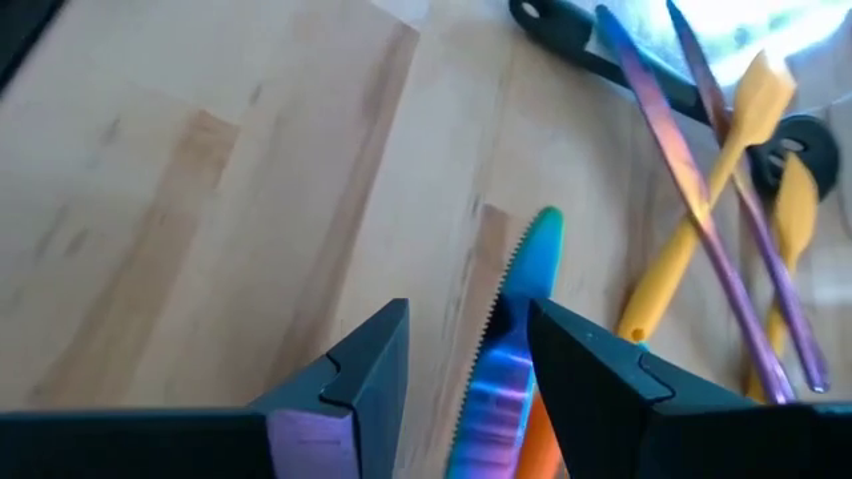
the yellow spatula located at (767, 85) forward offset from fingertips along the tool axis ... 16.1 cm.
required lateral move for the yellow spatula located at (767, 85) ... Right.
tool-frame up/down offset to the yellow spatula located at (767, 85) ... Up 5.2 cm.
